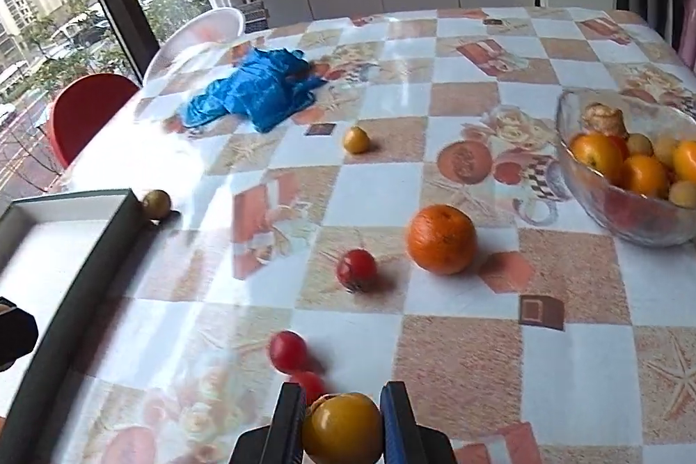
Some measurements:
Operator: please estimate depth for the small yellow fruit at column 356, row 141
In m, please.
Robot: 0.315 m
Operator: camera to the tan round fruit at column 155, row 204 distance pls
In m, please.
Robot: 0.320 m
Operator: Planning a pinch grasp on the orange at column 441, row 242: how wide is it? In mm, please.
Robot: 38 mm
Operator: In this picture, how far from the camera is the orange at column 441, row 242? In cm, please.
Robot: 21.5 cm
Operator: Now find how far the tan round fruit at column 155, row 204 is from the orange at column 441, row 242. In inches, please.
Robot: 9.1 in
